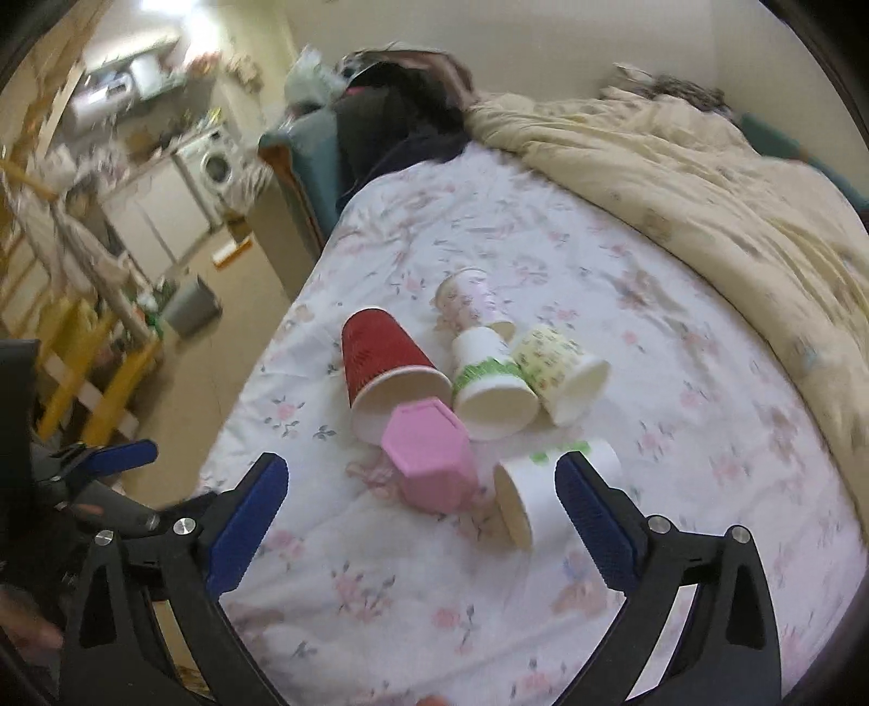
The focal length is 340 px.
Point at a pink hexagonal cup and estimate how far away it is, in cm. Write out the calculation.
Pixel: (427, 442)
Endpoints: (398, 470), (468, 441)
Size in the image = sqrt((468 - 398)**2 + (470 - 441)**2) = 76 px
Actual size ~ 4.5 cm
Depth = focal length * actual size / size in the image = 340 * 4.5 / 76 = 20.1 cm
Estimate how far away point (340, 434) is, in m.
0.308
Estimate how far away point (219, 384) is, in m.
1.076
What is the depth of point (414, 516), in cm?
25.4
